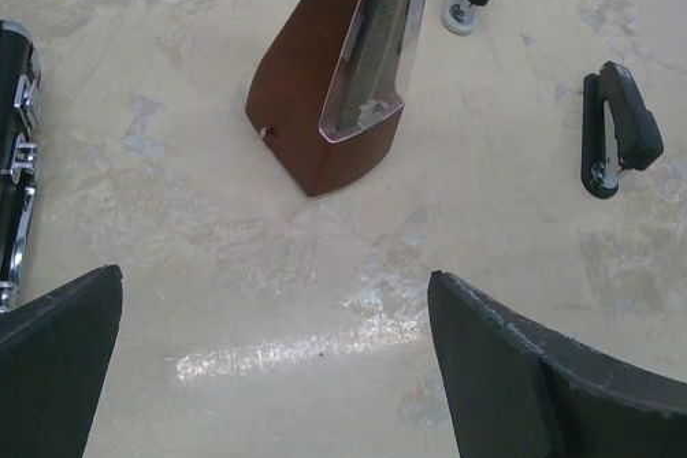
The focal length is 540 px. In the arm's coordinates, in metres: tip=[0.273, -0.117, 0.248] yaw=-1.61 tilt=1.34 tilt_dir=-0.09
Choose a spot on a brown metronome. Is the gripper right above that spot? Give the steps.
Brown metronome: at (327, 90)
Spot straight below the gripper: (214, 396)
Error right in the image ≈ 0.055 m
Error up in the image ≈ 0.180 m
Image right, in the arm's axes = (cos(yaw), sin(yaw)) = (cos(-1.61), sin(-1.61)) = (-0.039, -0.999)
Image up, in the arm's axes = (-sin(yaw), cos(yaw)) = (0.999, -0.039)
Move = error right × image right + error up × image up = 0.055 × (-0.039, -0.999) + 0.180 × (0.999, -0.039) = (0.178, -0.062) m
Target = tip + move = (0.273, -0.117) + (0.178, -0.062) = (0.451, -0.179) m
Length of the move = √(0.178² + (-0.062)²) = 0.188 m
Lined up (within 0.02 m)? 0.188 ≥ 0.02, so no
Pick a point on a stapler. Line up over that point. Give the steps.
Stapler: at (621, 142)
Spot straight below the gripper: (214, 396)
Error right in the image ≈ 0.343 m
Error up in the image ≈ 0.215 m
Image right, in the arm's axes = (cos(yaw), sin(yaw)) = (cos(-1.61), sin(-1.61)) = (-0.039, -0.999)
Image up, in the arm's axes = (-sin(yaw), cos(yaw)) = (0.999, -0.039)
Move = error right × image right + error up × image up = 0.343 × (-0.039, -0.999) + 0.215 × (0.999, -0.039) = (0.201, -0.351) m
Target = tip + move = (0.273, -0.117) + (0.201, -0.351) = (0.474, -0.468) m
Length of the move = √(0.201² + (-0.351)²) = 0.404 m
Already lined up (within 0.02 m)? 0.404 ≥ 0.02, so no
